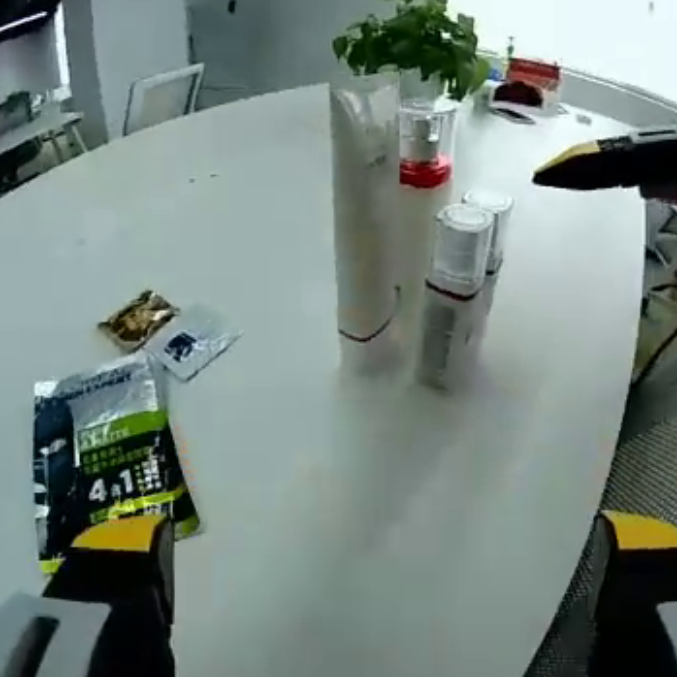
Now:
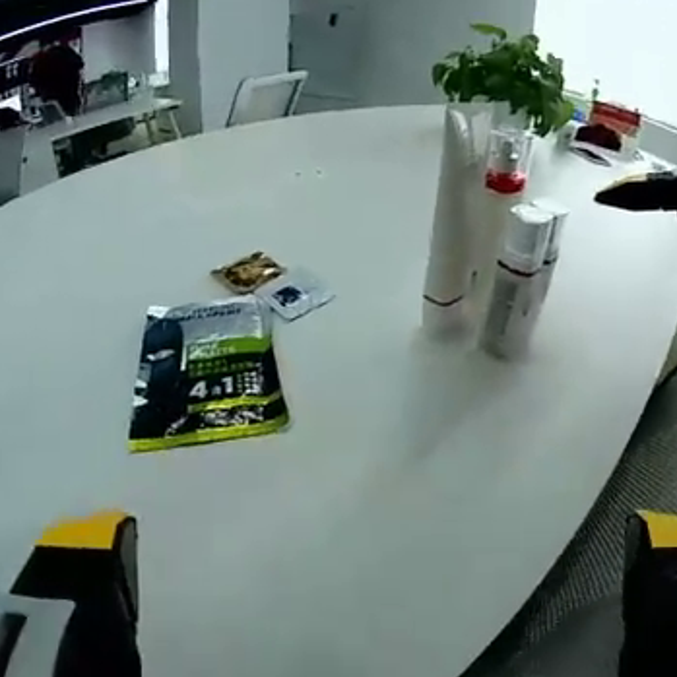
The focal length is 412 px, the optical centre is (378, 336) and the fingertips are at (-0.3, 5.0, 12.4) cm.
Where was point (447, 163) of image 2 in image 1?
[343, 158]
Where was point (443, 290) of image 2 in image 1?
[362, 322]
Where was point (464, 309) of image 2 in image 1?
[392, 335]
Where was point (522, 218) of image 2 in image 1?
[455, 225]
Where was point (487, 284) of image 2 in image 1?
[417, 300]
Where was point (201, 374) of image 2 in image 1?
[97, 469]
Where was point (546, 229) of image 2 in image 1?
[486, 234]
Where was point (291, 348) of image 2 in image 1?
[190, 419]
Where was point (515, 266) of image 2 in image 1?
[449, 288]
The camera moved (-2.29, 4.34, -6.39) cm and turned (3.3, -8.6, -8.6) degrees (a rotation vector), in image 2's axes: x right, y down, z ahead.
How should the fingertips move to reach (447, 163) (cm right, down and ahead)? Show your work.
Match in image 1: (343, 158)
Lens distortion: too large to triangulate
Depth ≈ 25.2 cm
Right of the camera ≈ 4.5 cm
Down from the camera ≈ -11.4 cm
Offset = (right, down, depth) − fingertips = (4.5, -11.4, 25.2) − (-0.3, 5.0, 12.4) = (4.8, -16.4, 12.8) cm
Would the fingertips close on that exact spot? no
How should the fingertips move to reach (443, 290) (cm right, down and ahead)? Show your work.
Match in image 1: (362, 322)
Lens distortion: small
Without the rotation = (362, 322) rotated by (-3.3, 8.6, 8.6) degrees = (424, 348)
Shift in y = 348 − 290 = 58 px
Pixels from centre = 348 − 336 = 12 px
Depth = (focal length × move down − pixels from centre × move ahead) / shift = (412 × 4.34 − 12 × (-6.39)) / 58 = (1788.08 − (-76.68)) / 58 = 1864.76 / 58 = 32.2 cm
Right of the camera = (x − centre x) × depth / focal length = (443 − 378) × 32.2 / 412 = 5.1 cm
Down from the camera = (y − centre y) × depth / focal length = (290 − 336) × 32.2 / 412 = -3.6 cm
Offset = (right, down, depth) − fingertips = (5.1, -3.6, 32.2) − (-0.3, 5.0, 12.4) = (5.4, -8.6, 19.8) cm
Would the fingertips close on that exact spot? no
